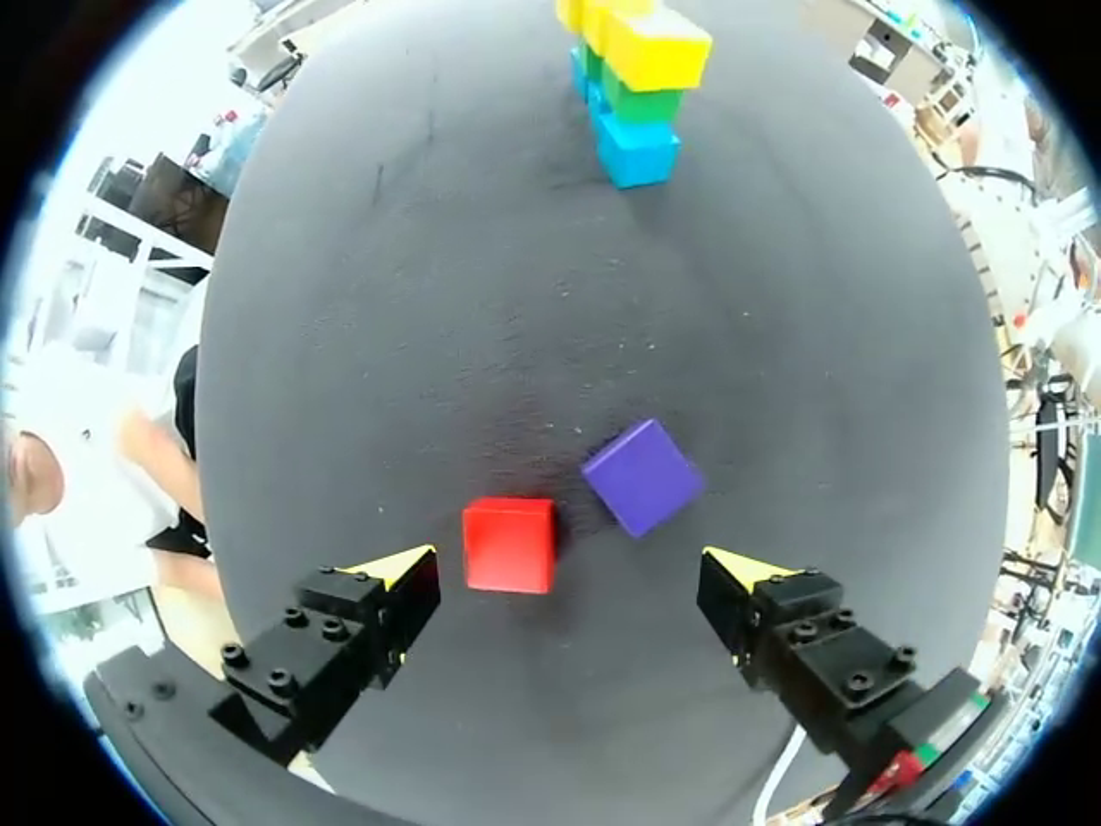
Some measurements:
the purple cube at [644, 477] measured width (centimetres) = 3
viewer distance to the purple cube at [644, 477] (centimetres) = 12
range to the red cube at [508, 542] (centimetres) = 12
